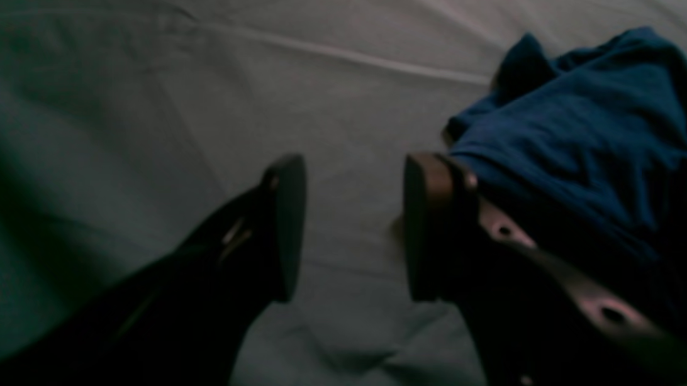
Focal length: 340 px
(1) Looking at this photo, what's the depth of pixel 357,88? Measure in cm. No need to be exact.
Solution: about 25 cm
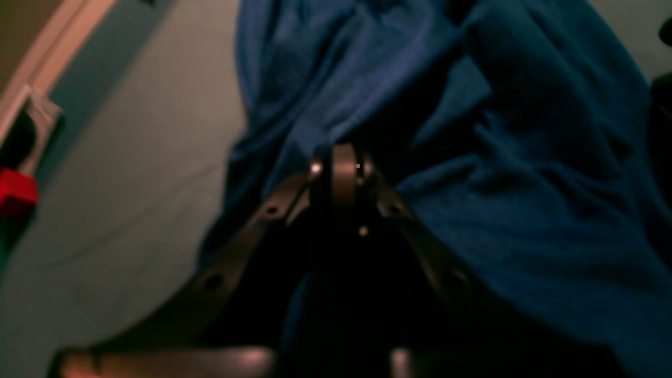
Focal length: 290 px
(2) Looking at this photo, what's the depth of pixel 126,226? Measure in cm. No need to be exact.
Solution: about 21 cm
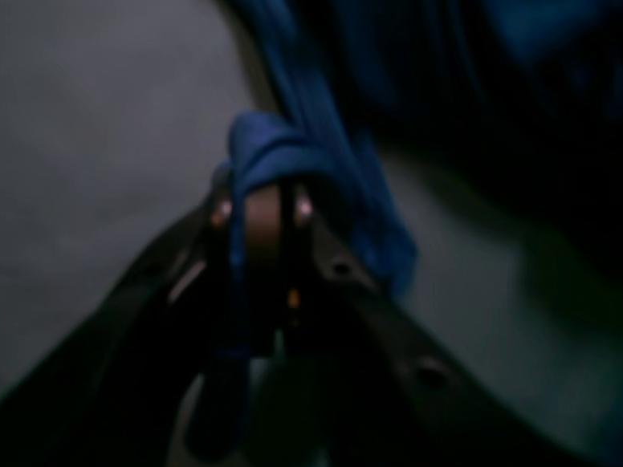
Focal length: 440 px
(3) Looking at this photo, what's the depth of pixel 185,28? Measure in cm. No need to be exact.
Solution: about 22 cm
